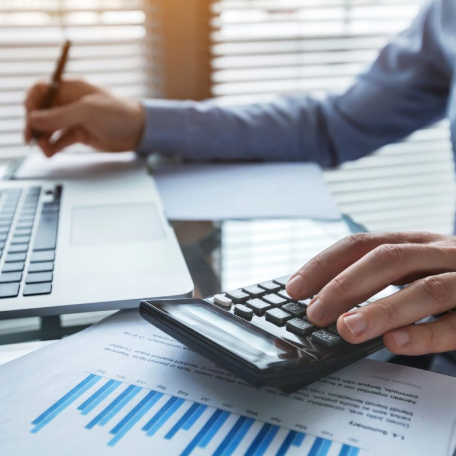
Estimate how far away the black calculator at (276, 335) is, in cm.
35.7
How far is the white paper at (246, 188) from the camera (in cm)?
73.0
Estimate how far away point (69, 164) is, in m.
0.84
